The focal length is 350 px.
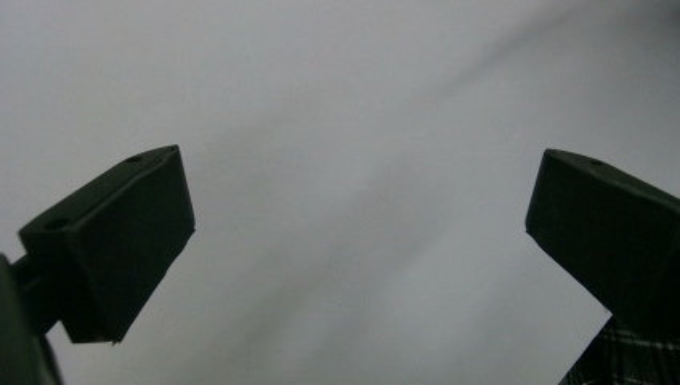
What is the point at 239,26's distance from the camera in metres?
0.227

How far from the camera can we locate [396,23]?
0.238 metres

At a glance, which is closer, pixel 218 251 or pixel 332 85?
pixel 218 251

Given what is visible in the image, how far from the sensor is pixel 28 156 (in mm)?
176

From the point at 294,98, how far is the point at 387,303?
12.5 cm

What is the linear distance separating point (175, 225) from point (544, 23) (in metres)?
0.280

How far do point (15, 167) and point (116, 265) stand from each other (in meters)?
0.164

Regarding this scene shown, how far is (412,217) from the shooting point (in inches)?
6.94

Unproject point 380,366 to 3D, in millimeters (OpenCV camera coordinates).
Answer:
(17, 73, 146)

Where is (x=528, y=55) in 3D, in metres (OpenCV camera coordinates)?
(0.127, -0.093, 0.233)

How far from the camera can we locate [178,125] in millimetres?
190

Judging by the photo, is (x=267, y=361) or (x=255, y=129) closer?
(x=267, y=361)

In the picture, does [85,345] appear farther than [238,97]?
No

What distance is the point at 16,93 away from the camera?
192 mm

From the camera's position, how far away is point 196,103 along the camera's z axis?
198mm

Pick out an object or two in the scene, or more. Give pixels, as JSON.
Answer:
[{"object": "plaid sleeve", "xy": [634, 361]}]

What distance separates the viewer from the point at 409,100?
209mm

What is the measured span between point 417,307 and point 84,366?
139mm
